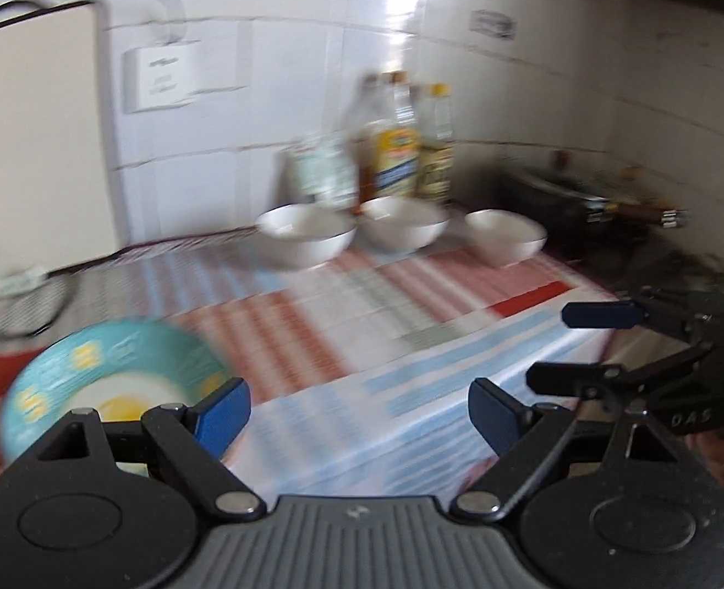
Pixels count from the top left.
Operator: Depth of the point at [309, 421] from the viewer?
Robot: 336 mm
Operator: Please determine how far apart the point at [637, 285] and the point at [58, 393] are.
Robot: 1039 mm
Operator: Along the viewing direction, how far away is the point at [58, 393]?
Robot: 274 mm
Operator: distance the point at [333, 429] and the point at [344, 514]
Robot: 287 mm
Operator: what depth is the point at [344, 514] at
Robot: 58 mm
